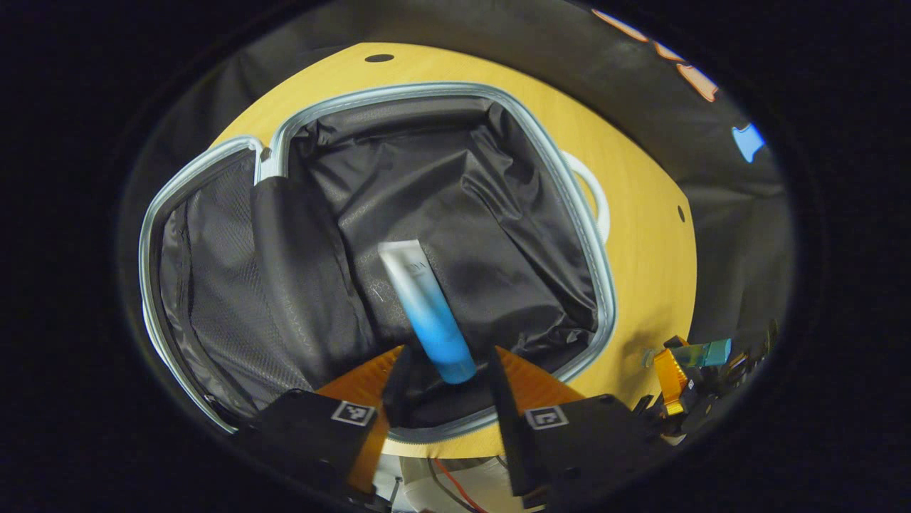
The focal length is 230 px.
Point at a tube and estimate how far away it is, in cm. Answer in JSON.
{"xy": [427, 306], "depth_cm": 16.3}
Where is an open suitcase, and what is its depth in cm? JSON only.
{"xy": [498, 114], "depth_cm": 19.1}
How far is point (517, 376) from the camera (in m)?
0.099
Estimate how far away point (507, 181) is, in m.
0.219
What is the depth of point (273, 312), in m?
0.102
